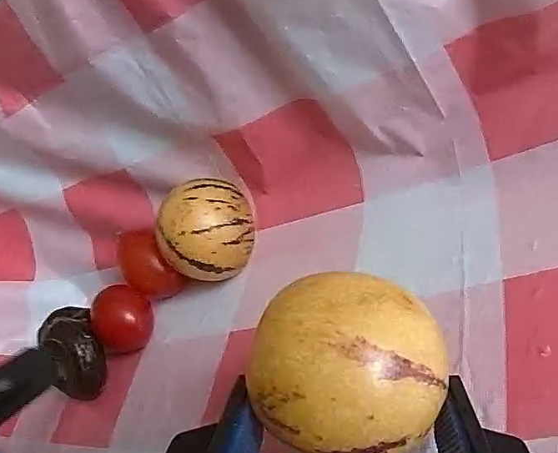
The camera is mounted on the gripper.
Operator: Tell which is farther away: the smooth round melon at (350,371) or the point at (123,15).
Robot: The point at (123,15) is deeper.
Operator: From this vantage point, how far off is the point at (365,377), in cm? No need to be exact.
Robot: Close to 9 centimetres.
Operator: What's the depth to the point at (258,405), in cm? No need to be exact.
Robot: 10 centimetres or so.
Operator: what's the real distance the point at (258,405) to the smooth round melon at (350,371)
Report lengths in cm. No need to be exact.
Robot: I get 2 centimetres.
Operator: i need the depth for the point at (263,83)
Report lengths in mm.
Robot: Roughly 204 millimetres from the viewpoint.
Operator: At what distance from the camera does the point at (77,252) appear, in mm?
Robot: Close to 300 millimetres.
